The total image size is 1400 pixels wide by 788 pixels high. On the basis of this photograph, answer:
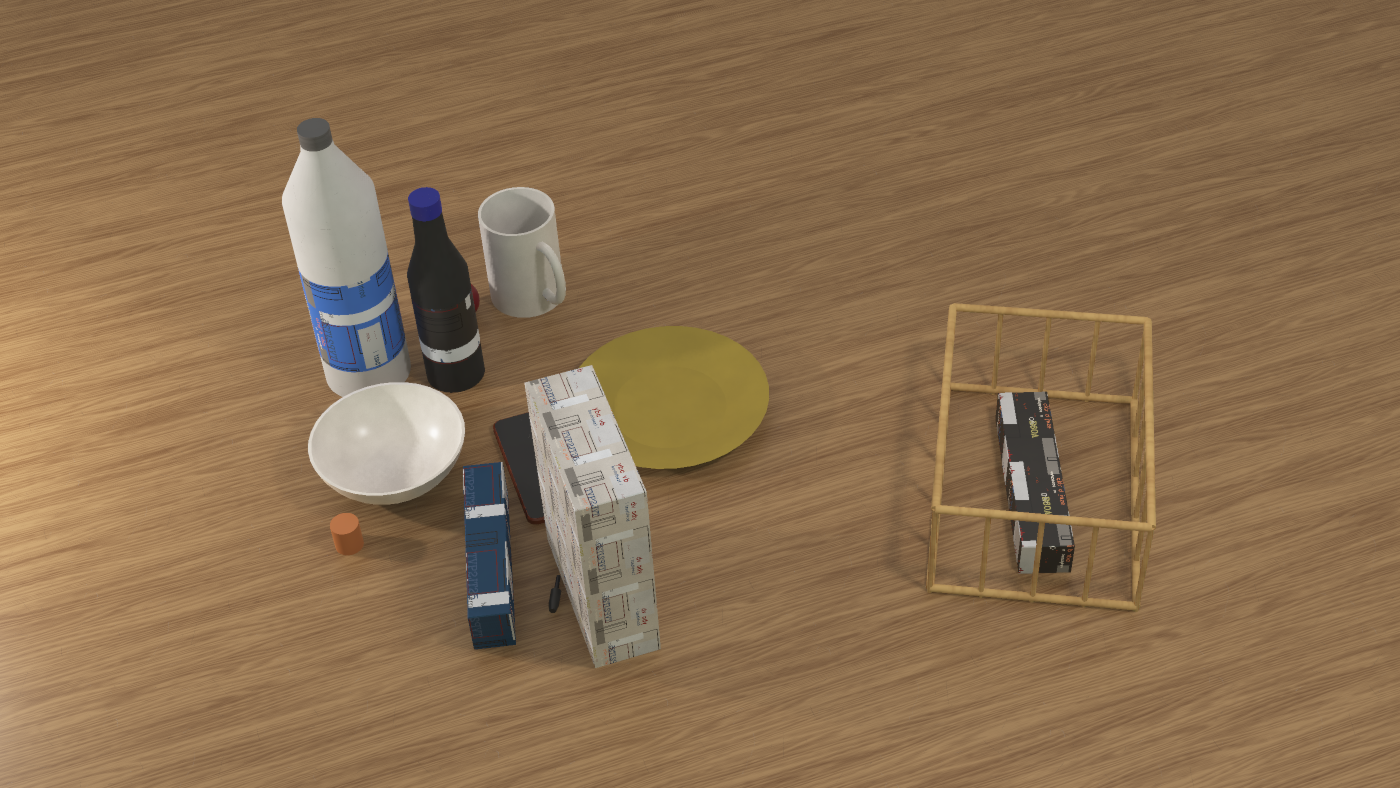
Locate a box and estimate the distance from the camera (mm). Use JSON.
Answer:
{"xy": [488, 556], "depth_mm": 1726}

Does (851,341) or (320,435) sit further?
(851,341)

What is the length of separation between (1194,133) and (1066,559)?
689 mm

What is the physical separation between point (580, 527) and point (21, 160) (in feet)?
3.474

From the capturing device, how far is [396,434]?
1.894m

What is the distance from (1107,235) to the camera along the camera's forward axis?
2075 mm

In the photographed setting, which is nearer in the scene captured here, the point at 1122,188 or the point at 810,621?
the point at 810,621

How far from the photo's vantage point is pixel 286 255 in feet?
6.913

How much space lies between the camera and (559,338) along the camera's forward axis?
1.994 m

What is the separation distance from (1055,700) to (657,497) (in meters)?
0.427

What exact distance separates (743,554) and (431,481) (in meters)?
0.301

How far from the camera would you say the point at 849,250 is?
2.075 meters

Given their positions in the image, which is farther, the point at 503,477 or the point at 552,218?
the point at 552,218

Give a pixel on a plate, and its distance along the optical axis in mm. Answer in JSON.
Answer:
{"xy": [681, 394], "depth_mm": 1922}

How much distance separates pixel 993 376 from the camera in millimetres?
1892

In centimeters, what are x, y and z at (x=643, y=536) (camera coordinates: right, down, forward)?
(-4.7, 11.9, 158.9)

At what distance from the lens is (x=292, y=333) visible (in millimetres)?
2016

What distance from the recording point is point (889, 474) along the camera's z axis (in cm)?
183.9

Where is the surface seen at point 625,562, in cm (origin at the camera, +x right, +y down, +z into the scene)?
(-6.3, 14.2, 160.4)
